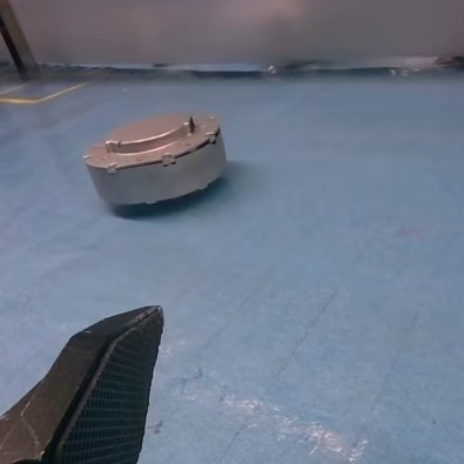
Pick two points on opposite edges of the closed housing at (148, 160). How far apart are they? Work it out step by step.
True span ≈ 9.6 cm
Edges: (91, 174), (224, 143)
Span in the image = √((224 − 91)² + (174 − 143)²) = 137 px
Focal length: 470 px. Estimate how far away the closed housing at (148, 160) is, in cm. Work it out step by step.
Depth = focal length × true span / span in the image = 470 × 9.6 / 137 = 32.9 cm
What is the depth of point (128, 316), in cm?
9.3
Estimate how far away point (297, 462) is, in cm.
15.3
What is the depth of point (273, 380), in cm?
18.3
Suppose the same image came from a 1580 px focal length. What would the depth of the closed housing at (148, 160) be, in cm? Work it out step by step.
Depth = focal length × true span / span in the image = 1580 × 9.6 / 137 = 110.7 cm
